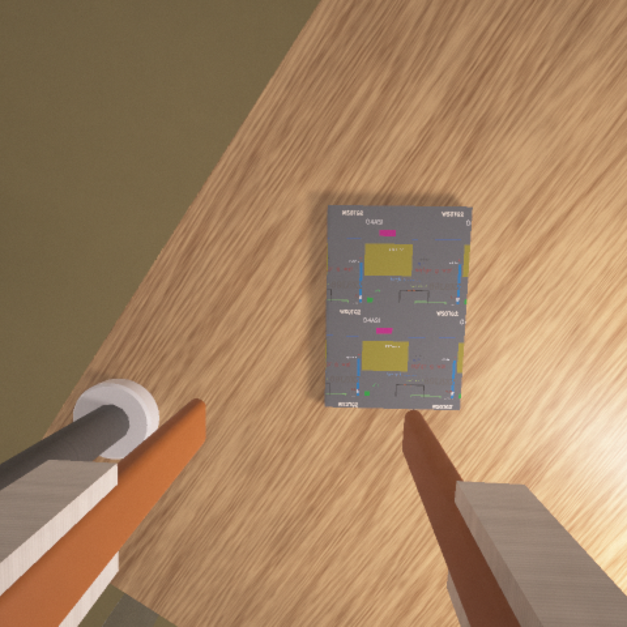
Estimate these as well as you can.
Prompt: move needed by the fingertips to reach the spot at (389, 106), gripper frame
(Unit: mm)
Response: Right by 71 millimeters, up by 244 millimeters, forward by 235 millimeters.

Prompt: move needed by the fingertips to reach the book, gripper frame
(Unit: mm)
Response: Right by 80 millimeters, up by 35 millimeters, forward by 228 millimeters.

Prompt: move needed by the fingertips to reach the spot at (276, 609), gripper frame
(Unit: mm)
Response: Left by 60 millimeters, down by 346 millimeters, forward by 246 millimeters.

Prompt: move needed by the fingertips to reach the spot at (576, 527), gripper frame
(Unit: mm)
Response: Right by 300 millimeters, down by 228 millimeters, forward by 237 millimeters.

